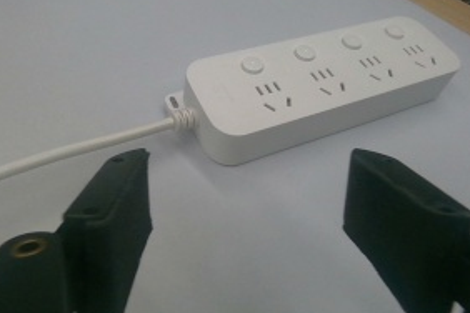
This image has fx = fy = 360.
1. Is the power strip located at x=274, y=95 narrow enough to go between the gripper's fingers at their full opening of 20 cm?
Yes
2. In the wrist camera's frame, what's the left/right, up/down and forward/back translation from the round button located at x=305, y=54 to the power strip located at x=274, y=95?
Left 2.6 cm, down 3.2 cm and back 2.3 cm
